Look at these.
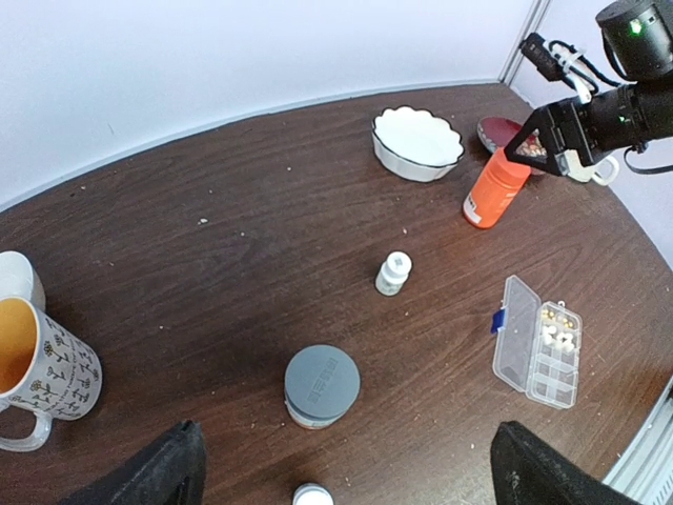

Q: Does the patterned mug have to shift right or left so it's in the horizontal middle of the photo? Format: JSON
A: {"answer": "right"}
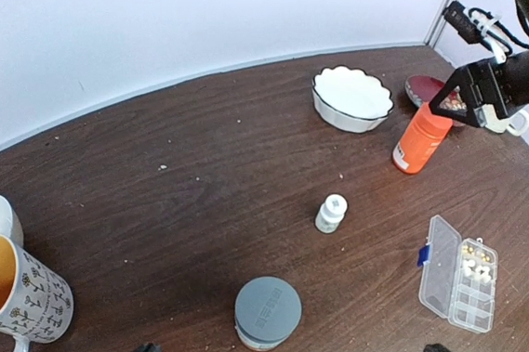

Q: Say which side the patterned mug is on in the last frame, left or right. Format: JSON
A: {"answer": "left"}
